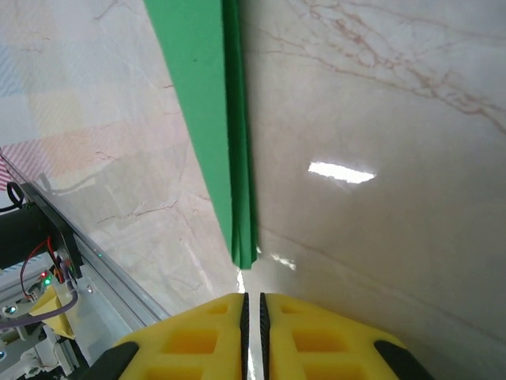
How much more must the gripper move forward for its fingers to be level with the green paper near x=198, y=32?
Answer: 1.9 cm
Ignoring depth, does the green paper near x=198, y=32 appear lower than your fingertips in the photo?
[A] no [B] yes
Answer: [A]
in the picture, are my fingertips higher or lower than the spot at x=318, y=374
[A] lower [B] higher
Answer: [B]
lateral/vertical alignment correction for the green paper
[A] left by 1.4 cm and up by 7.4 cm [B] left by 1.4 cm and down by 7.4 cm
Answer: [A]
